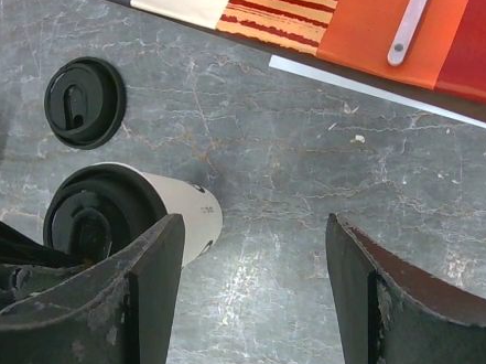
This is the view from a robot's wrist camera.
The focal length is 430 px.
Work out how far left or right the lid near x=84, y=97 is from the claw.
Left 160 mm.
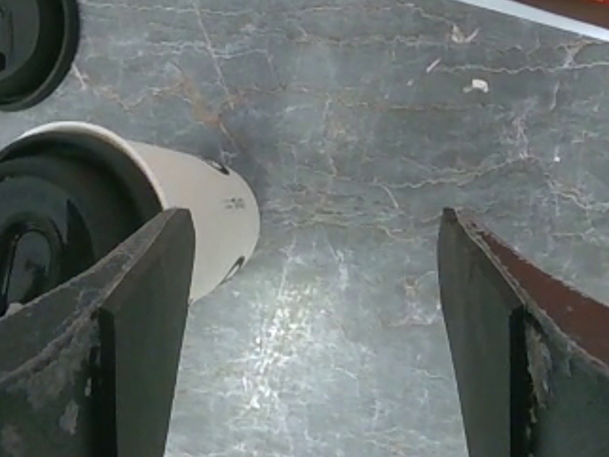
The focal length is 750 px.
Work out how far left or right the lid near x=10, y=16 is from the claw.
Left 166 mm.
